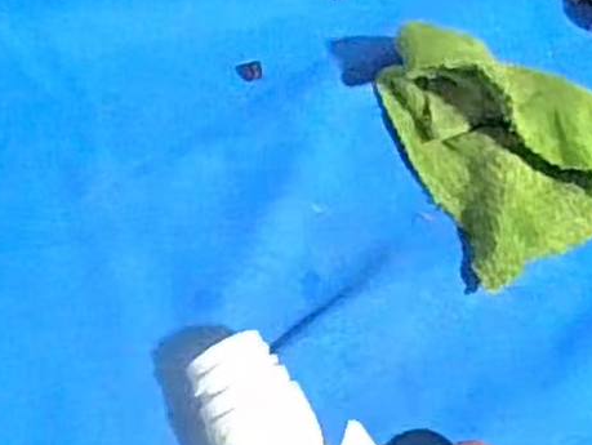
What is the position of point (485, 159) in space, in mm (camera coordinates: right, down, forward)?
(73, -25, 359)

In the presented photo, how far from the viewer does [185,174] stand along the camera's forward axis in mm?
374

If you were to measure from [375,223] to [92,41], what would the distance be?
14.5cm

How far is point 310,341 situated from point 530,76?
0.446ft

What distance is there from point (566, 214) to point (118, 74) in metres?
0.191

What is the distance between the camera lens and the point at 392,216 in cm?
36.6

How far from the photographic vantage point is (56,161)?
37.7 centimetres

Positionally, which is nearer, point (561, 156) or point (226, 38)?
point (561, 156)

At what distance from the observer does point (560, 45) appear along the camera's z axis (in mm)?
395

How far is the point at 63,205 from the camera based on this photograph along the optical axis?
0.371 meters

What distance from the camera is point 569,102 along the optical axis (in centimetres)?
35.9

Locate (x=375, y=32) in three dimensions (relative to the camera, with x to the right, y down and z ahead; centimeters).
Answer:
(3.4, -8.2, 39.4)

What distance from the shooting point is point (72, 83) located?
15.29 inches

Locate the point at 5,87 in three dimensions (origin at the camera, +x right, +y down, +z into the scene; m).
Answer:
(-0.122, -0.057, 0.390)

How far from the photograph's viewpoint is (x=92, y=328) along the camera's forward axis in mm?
356

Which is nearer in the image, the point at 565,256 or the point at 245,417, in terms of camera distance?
the point at 245,417

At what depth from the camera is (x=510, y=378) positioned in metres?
0.346

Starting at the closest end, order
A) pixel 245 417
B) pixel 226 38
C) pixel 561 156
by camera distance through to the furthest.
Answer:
pixel 245 417
pixel 561 156
pixel 226 38

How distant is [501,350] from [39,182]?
0.626ft

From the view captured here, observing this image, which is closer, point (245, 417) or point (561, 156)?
point (245, 417)

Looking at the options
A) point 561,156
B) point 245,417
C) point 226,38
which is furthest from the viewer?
point 226,38

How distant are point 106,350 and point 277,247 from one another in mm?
74
